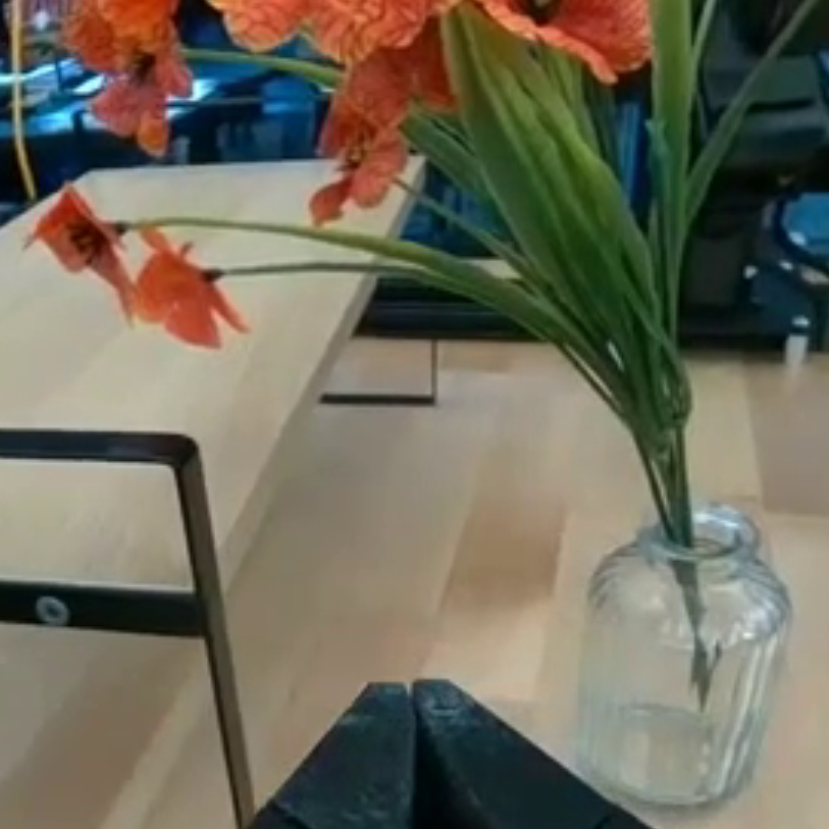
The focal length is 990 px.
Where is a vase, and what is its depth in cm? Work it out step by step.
Pixel: (689, 604)
Edges: (582, 644), (780, 665)
Size in the image = sqrt((780 - 582)**2 + (665 - 644)**2) = 199 px
Real size ~ 6.0 cm
Distance from the camera = focal length * real size / size in the image = 990 * 6.0 / 199 = 29.8 cm
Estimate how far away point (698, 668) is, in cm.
30.9
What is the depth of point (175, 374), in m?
0.32
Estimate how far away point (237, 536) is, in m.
0.24
